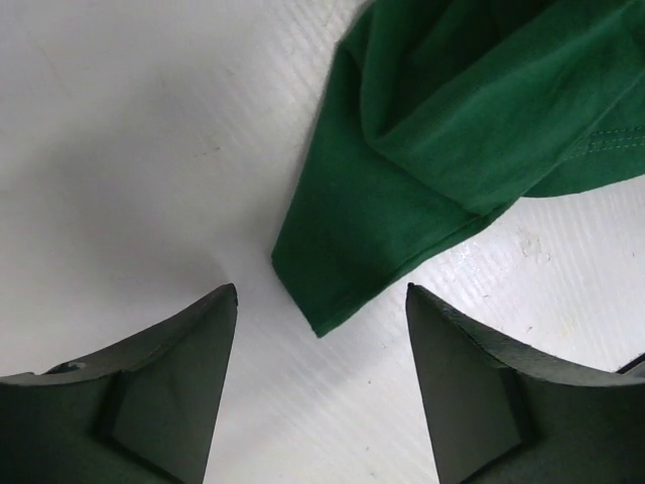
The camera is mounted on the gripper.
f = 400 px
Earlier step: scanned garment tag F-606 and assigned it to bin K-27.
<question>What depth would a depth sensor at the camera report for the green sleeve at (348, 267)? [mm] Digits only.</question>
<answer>157</answer>
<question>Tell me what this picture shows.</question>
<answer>A green piece of fabric, apparently a garment, lies on a pale, slightly marked surface in front of two dark gripper fingers.</answer>
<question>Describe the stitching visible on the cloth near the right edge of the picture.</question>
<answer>Parallel rows of light stitches</answer>
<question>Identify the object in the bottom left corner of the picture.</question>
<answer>It is one of the gripper's dark fingers.</answer>
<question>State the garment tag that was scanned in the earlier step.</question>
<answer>F-606</answer>
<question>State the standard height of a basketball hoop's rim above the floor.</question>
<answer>10 feet (about 3.05 m)</answer>
